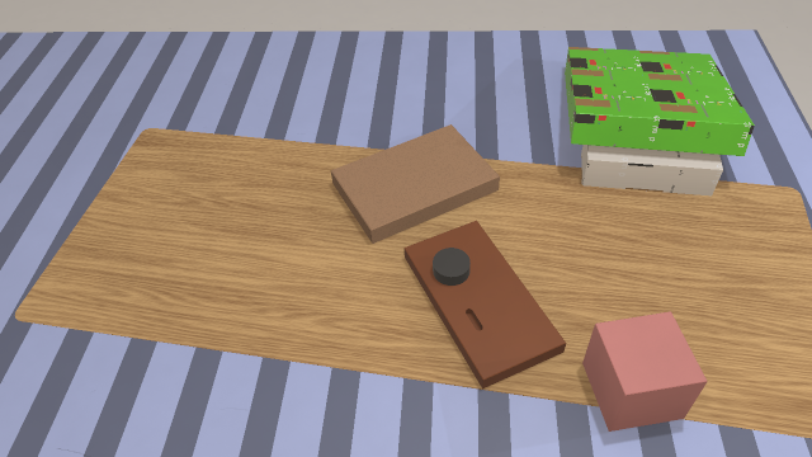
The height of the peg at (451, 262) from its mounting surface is 1 centimetre.
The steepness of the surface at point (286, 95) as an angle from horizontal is 0 degrees.
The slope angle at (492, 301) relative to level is 0 degrees.
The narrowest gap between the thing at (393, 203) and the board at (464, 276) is 2 centimetres.
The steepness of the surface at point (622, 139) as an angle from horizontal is 76 degrees.
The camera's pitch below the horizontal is 48 degrees.
